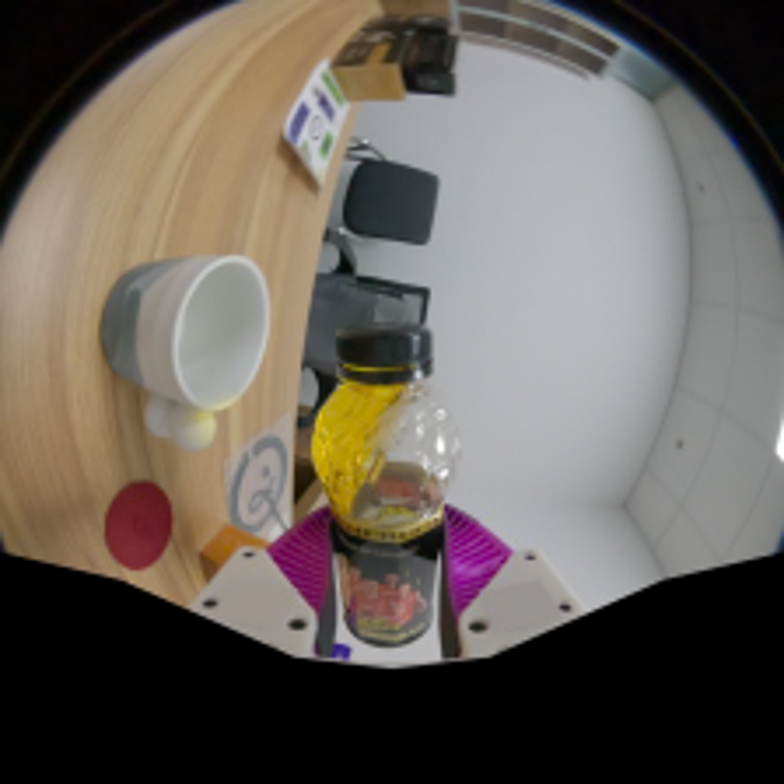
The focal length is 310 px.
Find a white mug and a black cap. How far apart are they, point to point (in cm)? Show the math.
White mug: at (194, 334), depth ~ 18.5 cm
Black cap: at (376, 351), depth ~ 9.6 cm
Offset across the image ~ 14.2 cm
Depth offset = 18.5 - 9.6 = 8.9 cm
Straight-line distance = sqrt(offset across the image**2 + depth offset**2) = sqrt(14.2**2 + 8.9**2) = 16.8 cm
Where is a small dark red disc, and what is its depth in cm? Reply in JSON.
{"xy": [152, 519], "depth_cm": 18.3}
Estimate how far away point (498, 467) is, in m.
1.67
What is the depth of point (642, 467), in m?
1.56
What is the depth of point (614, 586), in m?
0.97
